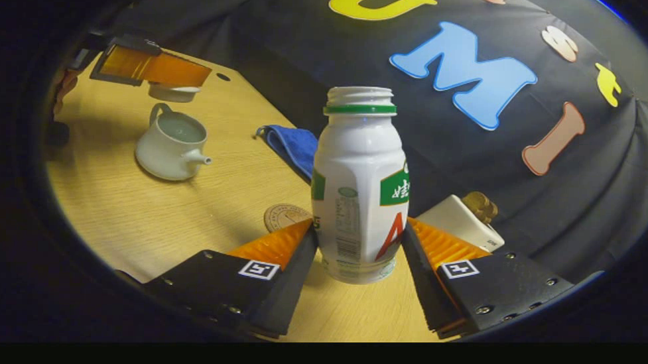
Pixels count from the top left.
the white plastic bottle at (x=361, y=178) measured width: 6 centimetres
